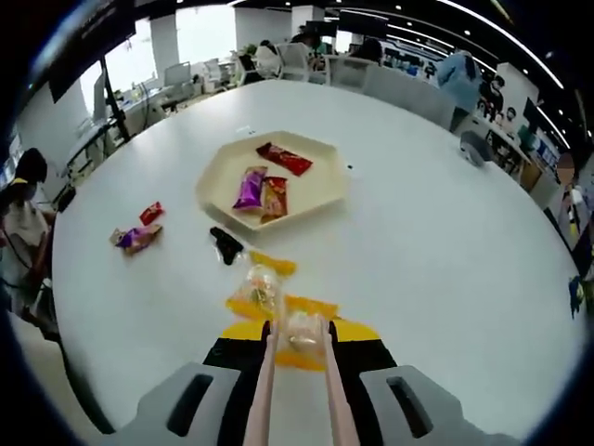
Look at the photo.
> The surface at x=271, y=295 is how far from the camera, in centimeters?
17.6 centimeters.
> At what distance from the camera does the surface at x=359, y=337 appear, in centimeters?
8.6 centimeters.
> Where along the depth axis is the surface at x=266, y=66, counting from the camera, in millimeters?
2412 millimeters.
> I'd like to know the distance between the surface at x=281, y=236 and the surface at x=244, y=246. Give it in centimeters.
4.4 centimeters.
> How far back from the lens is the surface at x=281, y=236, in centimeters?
22.6 centimeters.
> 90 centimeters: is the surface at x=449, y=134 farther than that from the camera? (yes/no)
No.
